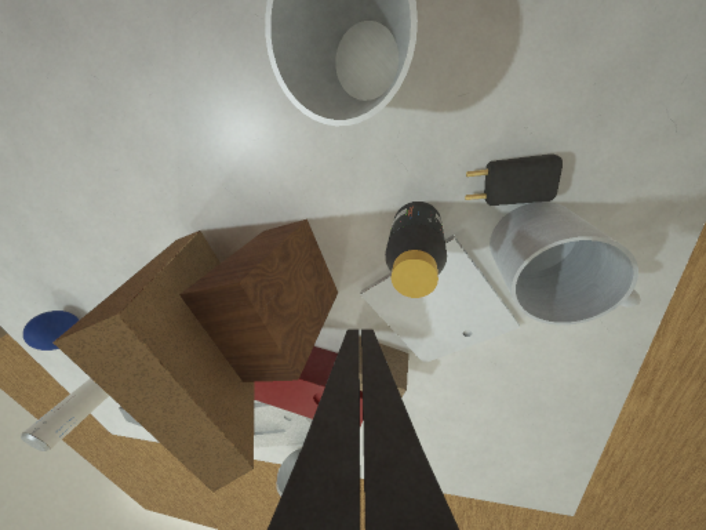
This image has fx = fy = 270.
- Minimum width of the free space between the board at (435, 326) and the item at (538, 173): 1.5 inches
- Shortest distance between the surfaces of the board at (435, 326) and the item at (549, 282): 0.6 inches
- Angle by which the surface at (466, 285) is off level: 0 deg
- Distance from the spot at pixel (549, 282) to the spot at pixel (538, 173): 3.9 inches
